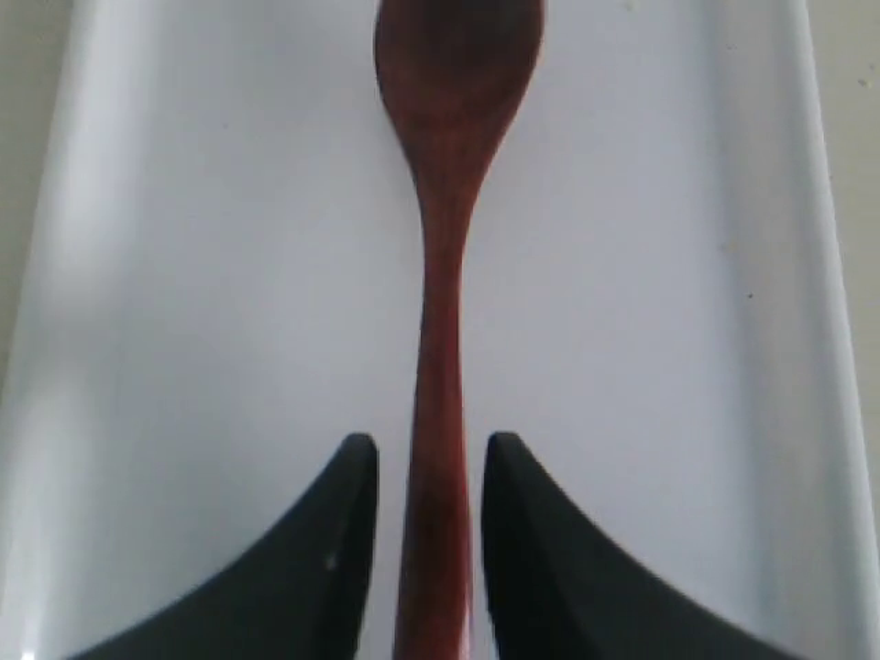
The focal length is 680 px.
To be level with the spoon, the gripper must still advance 73 millimeters.
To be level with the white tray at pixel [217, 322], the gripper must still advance 51 millimeters.
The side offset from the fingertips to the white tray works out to 52 millimeters to the left.
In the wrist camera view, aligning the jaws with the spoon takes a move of 5 millimeters to the right and 69 millimeters up.
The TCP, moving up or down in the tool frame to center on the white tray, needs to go 9 millimeters up.
